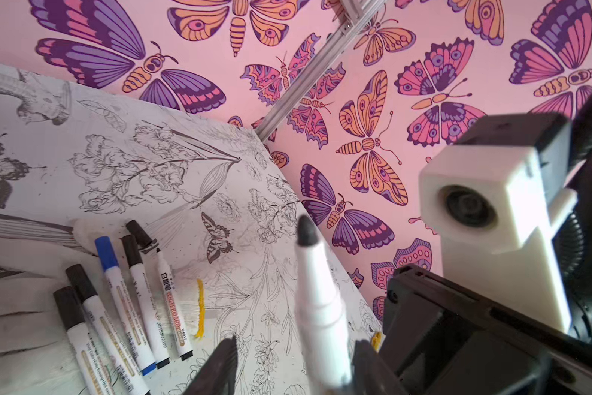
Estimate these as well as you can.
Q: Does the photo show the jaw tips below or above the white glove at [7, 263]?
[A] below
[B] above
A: [A]
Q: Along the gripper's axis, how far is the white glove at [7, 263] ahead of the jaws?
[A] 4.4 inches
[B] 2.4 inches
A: [A]
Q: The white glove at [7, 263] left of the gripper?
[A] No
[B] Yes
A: [B]
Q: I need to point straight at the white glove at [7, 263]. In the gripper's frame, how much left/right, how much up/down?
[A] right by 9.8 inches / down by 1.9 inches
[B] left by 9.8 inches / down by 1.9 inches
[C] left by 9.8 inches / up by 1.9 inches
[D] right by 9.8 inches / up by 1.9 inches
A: [B]
